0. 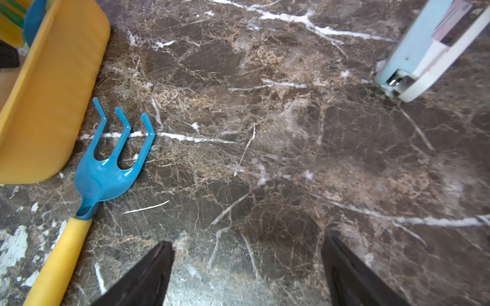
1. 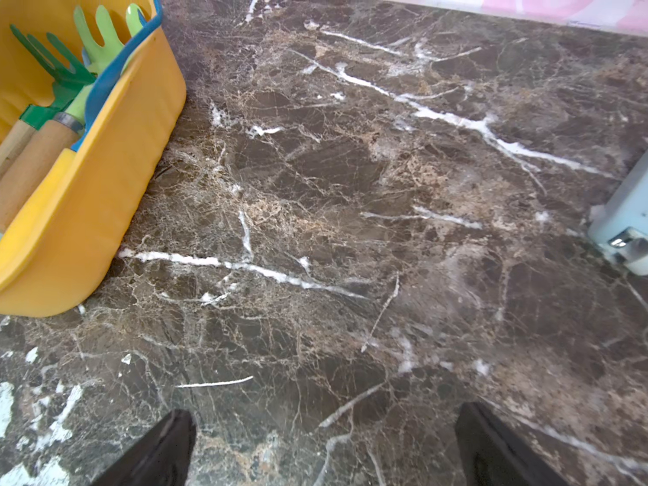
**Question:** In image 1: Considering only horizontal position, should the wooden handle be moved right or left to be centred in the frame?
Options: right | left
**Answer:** right

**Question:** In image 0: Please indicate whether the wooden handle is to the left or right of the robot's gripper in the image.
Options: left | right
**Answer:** left

